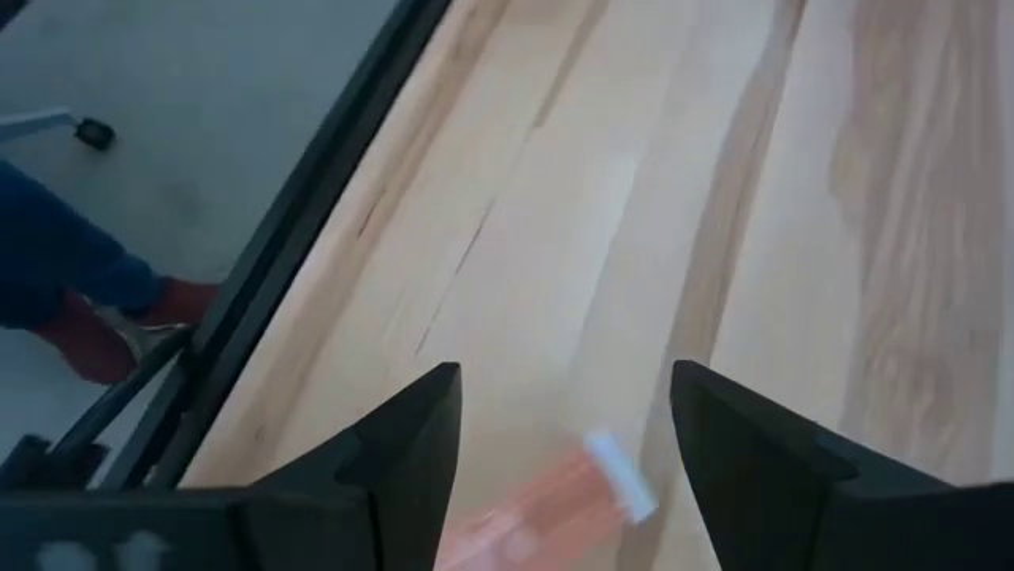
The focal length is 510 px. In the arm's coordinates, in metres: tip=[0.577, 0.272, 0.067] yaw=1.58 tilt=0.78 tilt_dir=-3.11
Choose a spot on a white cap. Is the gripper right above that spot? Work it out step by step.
White cap: at (618, 478)
Spot straight below the gripper: (553, 421)
Error right in the picture ≈ 0.020 m
Error up in the picture ≈ -0.017 m
Picture right, in the arm's axes = (cos(yaw), sin(yaw)) = (cos(1.58), sin(1.58)) = (-0.009, 1.000)
Picture up, in the arm's axes = (-sin(yaw), cos(yaw)) = (-1.000, -0.009)
Move = error right × picture right + error up × picture up = 0.020 × (-0.009, 1.000) + (-0.017) × (-1.000, -0.009) = (0.017, 0.020) m
New position = tip + move = (0.577, 0.272) + (0.017, 0.020) = (0.594, 0.292) m
Length of the move = √(0.017² + 0.020²) = 0.026 m
Lined up (within 0.02 m)? 0.026 ≥ 0.02, so no
